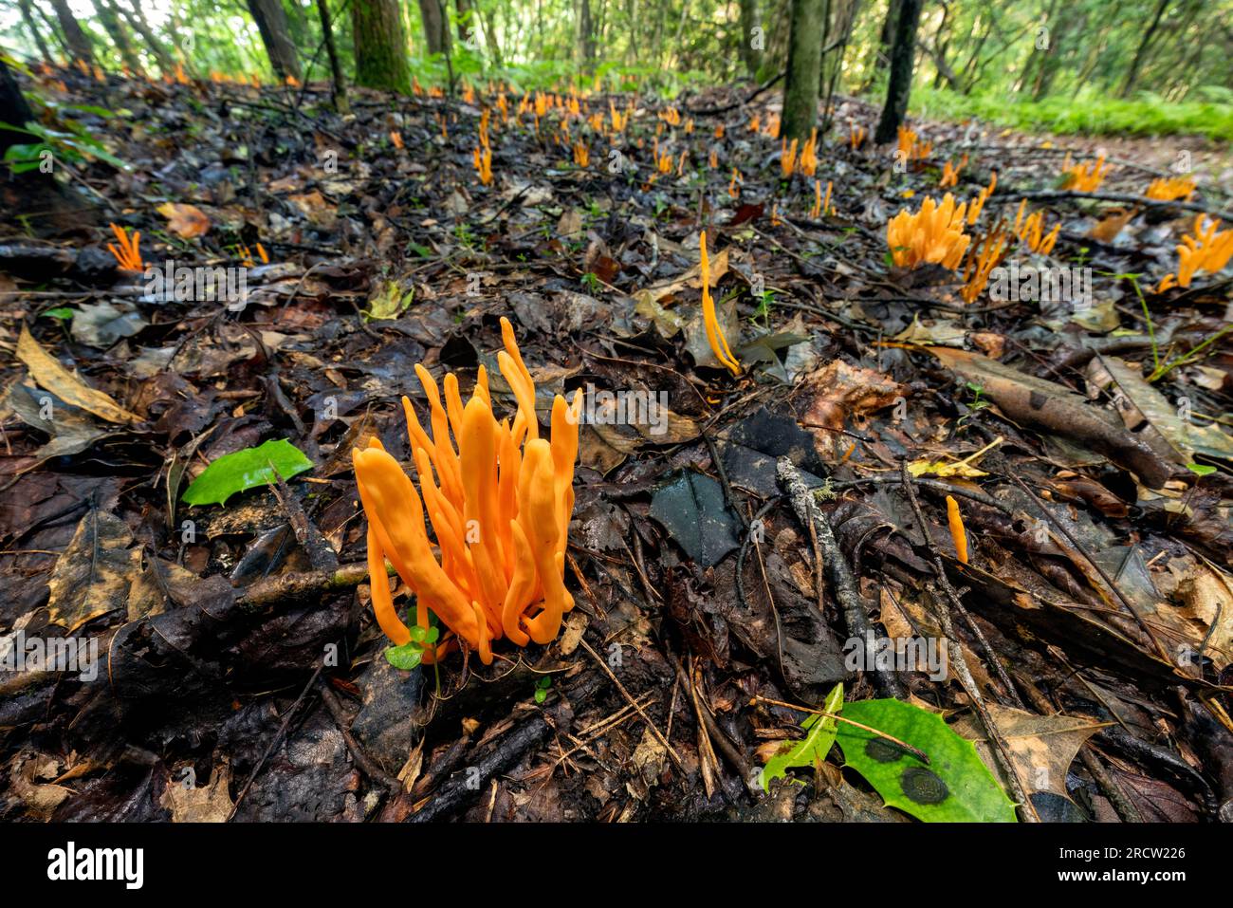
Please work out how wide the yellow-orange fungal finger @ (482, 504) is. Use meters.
Approx. 0.008 m

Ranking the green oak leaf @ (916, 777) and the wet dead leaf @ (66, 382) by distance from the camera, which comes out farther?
The wet dead leaf

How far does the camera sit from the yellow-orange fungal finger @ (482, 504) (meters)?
Approx. 0.157 m

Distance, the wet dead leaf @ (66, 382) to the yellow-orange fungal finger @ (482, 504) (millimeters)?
Approx. 236 mm

